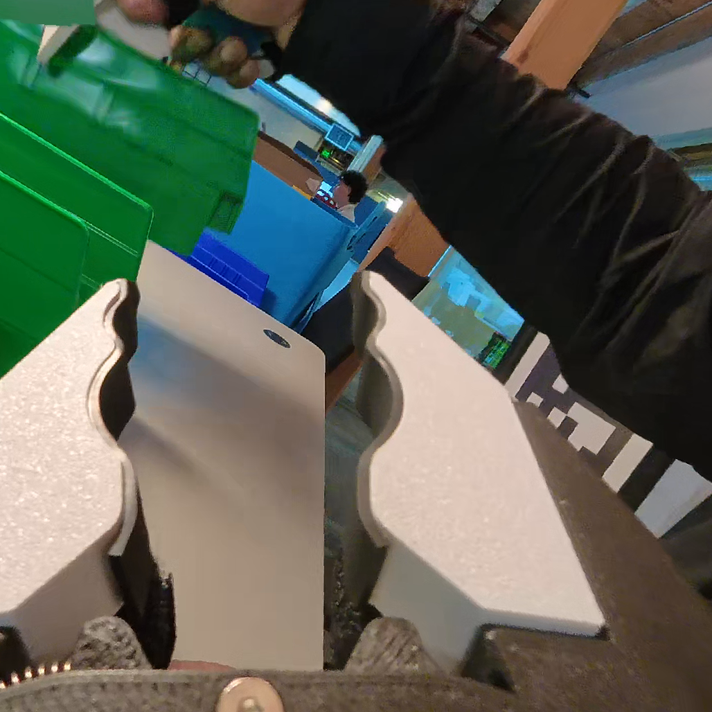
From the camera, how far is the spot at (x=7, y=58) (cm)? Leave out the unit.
29.0
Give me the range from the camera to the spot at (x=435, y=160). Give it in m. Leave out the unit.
0.383
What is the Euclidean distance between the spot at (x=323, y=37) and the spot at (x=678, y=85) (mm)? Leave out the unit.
4495
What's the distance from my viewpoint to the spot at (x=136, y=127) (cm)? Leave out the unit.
32.2
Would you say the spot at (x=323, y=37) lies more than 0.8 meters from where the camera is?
no
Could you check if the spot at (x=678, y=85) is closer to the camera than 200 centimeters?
no
